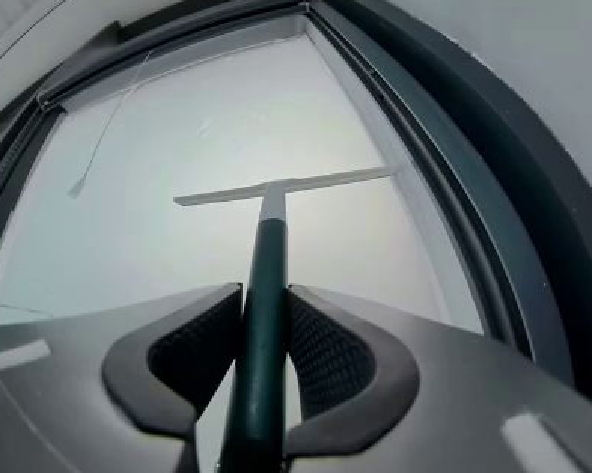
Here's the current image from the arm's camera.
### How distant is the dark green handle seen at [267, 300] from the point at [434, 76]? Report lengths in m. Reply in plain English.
In the real scene, the point at [434, 76] and the dark green handle seen at [267, 300] are separated by 0.236 meters, point to point.

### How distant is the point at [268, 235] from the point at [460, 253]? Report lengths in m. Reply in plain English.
In the real scene, the point at [460, 253] and the point at [268, 235] are separated by 0.144 meters, point to point.

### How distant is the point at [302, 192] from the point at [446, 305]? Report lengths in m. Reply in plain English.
In the real scene, the point at [446, 305] and the point at [302, 192] are separated by 0.181 meters, point to point.

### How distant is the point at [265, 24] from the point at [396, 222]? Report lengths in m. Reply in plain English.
In the real scene, the point at [396, 222] and the point at [265, 24] are separated by 0.479 meters, point to point.

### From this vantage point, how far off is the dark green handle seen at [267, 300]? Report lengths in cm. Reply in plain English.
The dark green handle seen at [267, 300] sits 11.6 centimeters from the camera.

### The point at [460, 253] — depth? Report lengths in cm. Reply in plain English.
Measured from the camera, the point at [460, 253] is 16.1 centimeters away.

